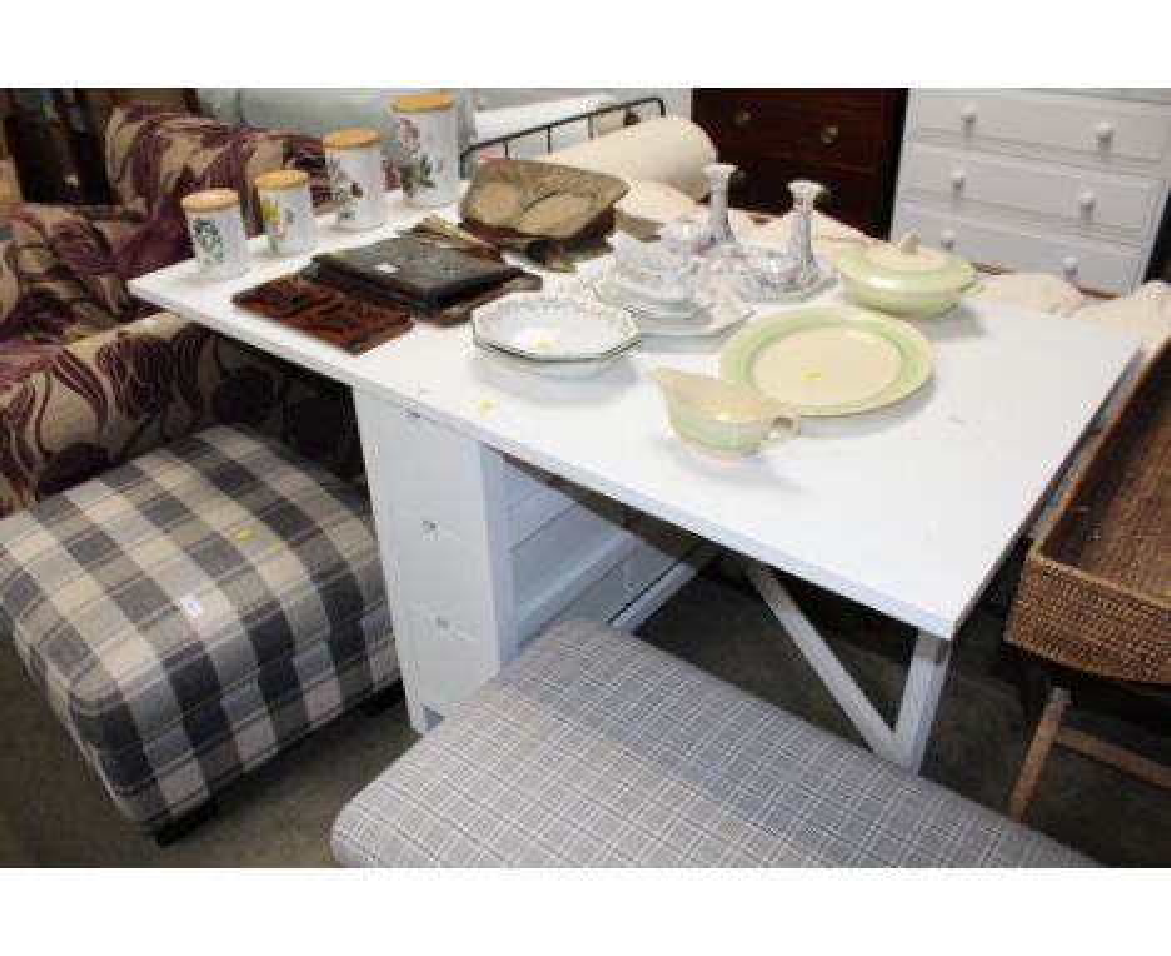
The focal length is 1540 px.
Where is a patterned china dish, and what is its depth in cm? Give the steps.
Pixel: (554, 334)
Edges: (474, 326), (636, 339)
Size in the image = √((636 - 474)² + (339 - 326)²) = 163 px
True size ≈ 23.9 cm
Distance = focal length · true size / size in the image = 1540 · 23.9 / 163 = 225.8 cm
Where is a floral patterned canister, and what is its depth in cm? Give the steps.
Pixel: (426, 148)
Edges: (421, 93), (431, 206)
Size in the image = √((431 - 421)² + (206 - 93)²) = 113 px
True size ≈ 20.4 cm
Distance = focal length · true size / size in the image = 1540 · 20.4 / 113 = 278.0 cm
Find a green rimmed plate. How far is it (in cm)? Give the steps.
Pixel: (829, 359)
Edges: (721, 356), (934, 364)
Size in the image = √((934 - 721)² + (364 - 356)²) = 213 px
True size ≈ 30.4 cm
Distance = focal length · true size / size in the image = 1540 · 30.4 / 213 = 219.8 cm
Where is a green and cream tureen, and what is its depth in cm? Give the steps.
Pixel: (904, 276)
Edges: (834, 264), (969, 284)
Size in the image = √((969 - 834)² + (284 - 264)²) = 136 px
True size ≈ 20.4 cm
Distance = focal length · true size / size in the image = 1540 · 20.4 / 136 = 231.0 cm
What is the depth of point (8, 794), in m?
2.72
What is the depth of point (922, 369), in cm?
215.5
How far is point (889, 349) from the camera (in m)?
2.22
